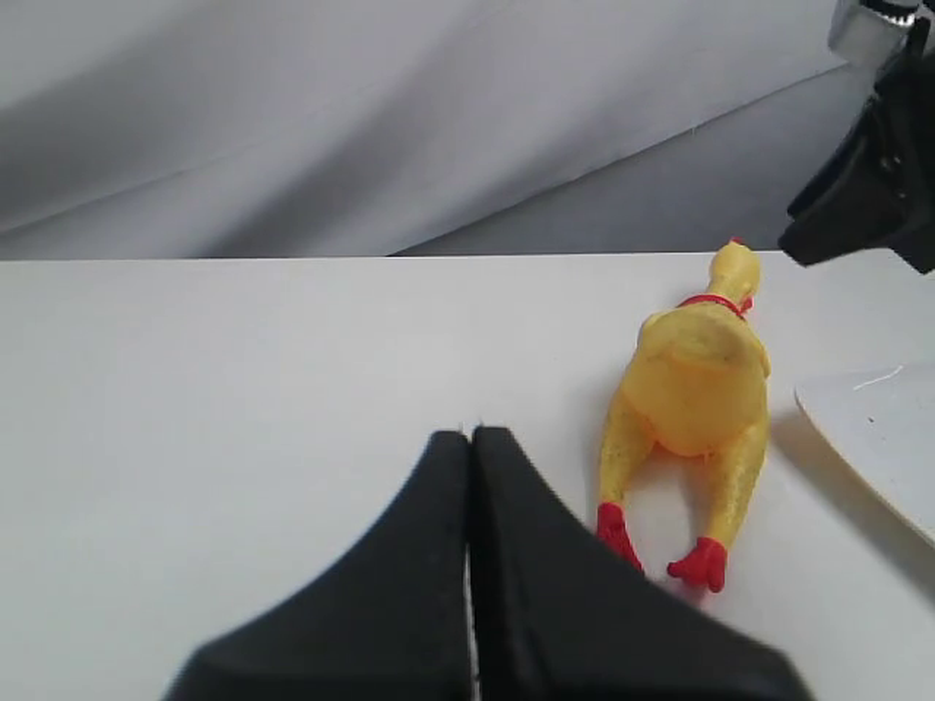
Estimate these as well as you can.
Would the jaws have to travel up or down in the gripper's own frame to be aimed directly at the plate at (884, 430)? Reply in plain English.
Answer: In the gripper's frame, the vertical direction toward the plate at (884, 430) is down.
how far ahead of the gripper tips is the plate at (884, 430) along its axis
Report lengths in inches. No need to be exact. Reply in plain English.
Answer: Along the gripper's pointing direction, the plate at (884, 430) lies ahead of the fingertips by 11 in.
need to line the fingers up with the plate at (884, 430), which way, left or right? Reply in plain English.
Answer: Relative to the gripper, the plate at (884, 430) is on the right.
